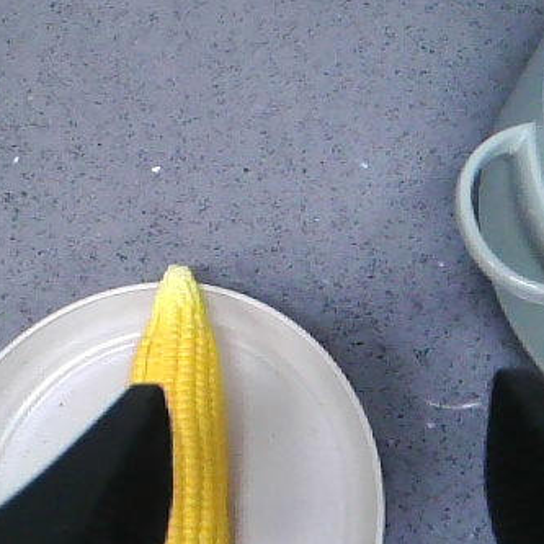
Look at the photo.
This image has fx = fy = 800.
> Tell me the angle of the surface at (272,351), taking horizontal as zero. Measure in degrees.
~33°
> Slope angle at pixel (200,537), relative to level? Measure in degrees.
~36°
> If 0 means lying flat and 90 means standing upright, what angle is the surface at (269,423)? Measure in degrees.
~8°
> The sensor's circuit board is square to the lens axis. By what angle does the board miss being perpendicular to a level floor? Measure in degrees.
~71°
